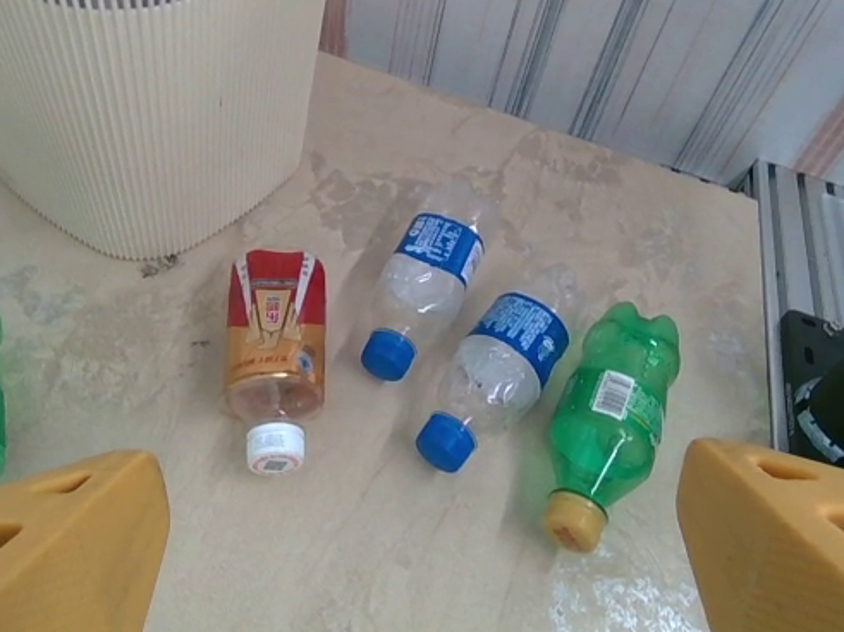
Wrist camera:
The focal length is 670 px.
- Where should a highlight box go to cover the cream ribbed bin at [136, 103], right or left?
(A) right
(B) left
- (B) left
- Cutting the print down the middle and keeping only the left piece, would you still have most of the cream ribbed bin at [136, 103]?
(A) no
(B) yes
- (B) yes
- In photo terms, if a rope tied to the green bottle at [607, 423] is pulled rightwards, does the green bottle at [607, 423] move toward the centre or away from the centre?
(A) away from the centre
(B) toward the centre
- (A) away from the centre
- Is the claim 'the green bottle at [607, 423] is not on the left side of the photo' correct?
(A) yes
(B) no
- (A) yes
